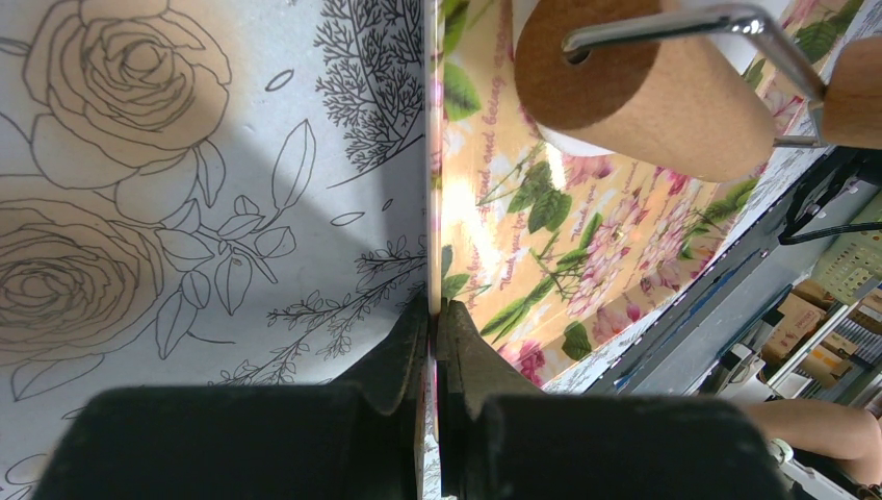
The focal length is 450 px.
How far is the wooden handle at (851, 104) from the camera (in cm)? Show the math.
True span ≈ 2.0 cm
Edges: (851, 43), (851, 146)
Apparent span = 146 − 43 = 103 px
Depth = focal length × true span / apparent span = 450 × 2.0 / 103 = 8.7 cm
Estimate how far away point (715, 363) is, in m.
0.753
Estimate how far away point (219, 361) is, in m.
0.113
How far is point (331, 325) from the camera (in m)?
0.130
